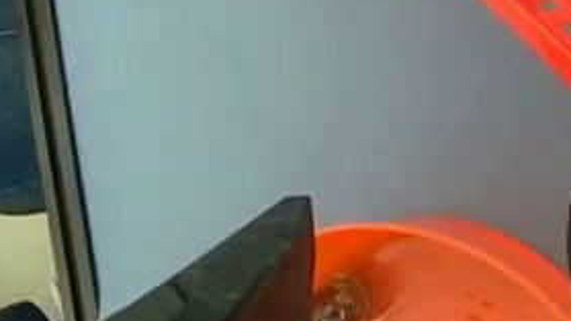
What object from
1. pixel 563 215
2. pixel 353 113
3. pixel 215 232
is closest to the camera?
pixel 563 215

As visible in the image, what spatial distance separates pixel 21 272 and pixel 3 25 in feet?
4.044

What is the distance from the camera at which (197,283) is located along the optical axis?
0.076 meters

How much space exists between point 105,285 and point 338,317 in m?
0.114

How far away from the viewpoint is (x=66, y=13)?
26.7cm

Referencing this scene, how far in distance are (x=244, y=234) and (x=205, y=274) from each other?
1.3 cm

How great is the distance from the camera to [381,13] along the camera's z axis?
0.197m

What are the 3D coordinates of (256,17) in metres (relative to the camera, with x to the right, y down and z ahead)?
(-0.009, -0.047, 0.221)

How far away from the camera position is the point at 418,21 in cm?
19.1

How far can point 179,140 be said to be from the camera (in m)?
0.248

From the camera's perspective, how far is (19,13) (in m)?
0.278

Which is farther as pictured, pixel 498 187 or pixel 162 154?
pixel 162 154

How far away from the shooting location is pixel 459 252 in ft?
0.630

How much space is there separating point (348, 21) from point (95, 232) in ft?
0.457

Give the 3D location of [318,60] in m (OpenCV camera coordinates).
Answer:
(0.011, -0.032, 0.211)

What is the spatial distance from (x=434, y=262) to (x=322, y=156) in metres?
0.049

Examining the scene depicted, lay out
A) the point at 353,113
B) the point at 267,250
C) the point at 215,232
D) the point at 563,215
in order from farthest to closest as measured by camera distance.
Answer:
the point at 215,232 → the point at 353,113 → the point at 563,215 → the point at 267,250

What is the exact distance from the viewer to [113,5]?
0.830ft

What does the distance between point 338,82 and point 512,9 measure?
0.299ft

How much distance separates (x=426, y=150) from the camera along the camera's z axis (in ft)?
0.645

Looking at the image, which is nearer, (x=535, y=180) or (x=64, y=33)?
(x=535, y=180)

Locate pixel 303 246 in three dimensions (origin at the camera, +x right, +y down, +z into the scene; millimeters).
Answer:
(3, 11, 87)
